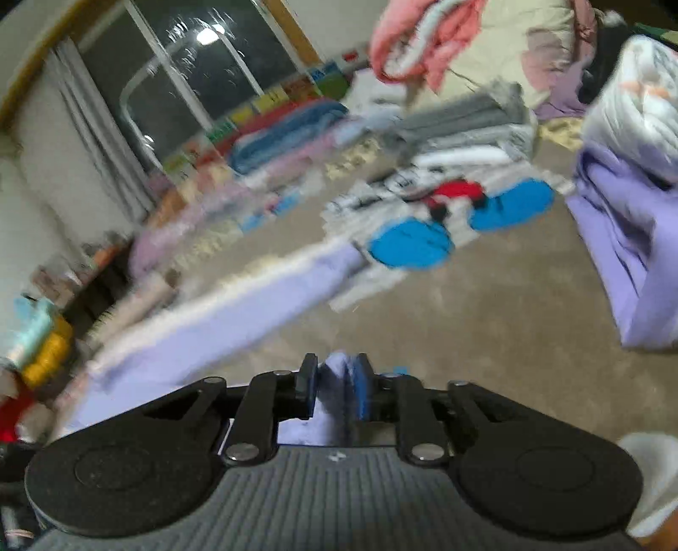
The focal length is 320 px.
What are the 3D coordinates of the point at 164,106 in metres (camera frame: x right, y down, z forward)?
(-1.039, -1.100, 1.486)

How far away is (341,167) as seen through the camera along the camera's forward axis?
79.7cm

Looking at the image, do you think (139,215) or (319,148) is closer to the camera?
(319,148)

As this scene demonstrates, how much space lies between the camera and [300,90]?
58.97 inches

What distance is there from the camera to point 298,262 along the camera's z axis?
43.6 cm

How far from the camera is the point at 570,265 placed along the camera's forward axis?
0.631 feet

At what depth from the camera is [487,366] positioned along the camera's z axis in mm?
177

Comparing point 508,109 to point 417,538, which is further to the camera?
point 508,109

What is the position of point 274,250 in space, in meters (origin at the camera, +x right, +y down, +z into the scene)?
(-0.105, -0.064, 0.542)

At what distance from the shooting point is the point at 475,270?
0.250 metres

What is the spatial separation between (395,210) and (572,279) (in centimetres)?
27.4

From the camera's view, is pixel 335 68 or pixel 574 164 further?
pixel 335 68

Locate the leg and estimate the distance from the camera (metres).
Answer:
[237,309], 0.415 metres

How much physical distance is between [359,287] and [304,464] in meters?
0.270

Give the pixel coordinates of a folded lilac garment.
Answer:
(623, 258)

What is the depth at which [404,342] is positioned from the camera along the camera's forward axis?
23.3 centimetres

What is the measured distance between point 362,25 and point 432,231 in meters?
1.748

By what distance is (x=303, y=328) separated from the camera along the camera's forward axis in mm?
317

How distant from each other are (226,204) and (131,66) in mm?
1302
